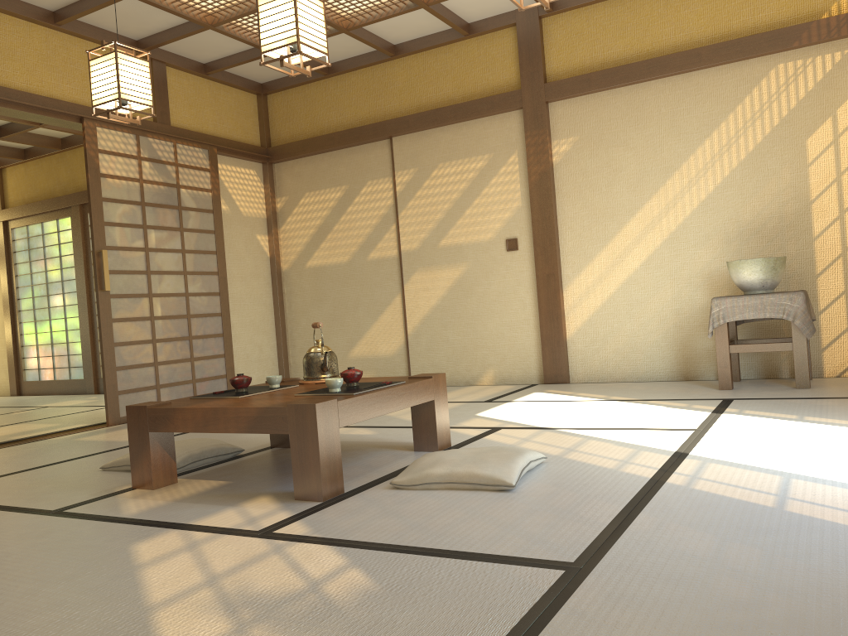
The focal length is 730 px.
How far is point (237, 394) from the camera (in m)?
3.373
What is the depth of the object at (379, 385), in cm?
311.0
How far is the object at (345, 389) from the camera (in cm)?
313.1
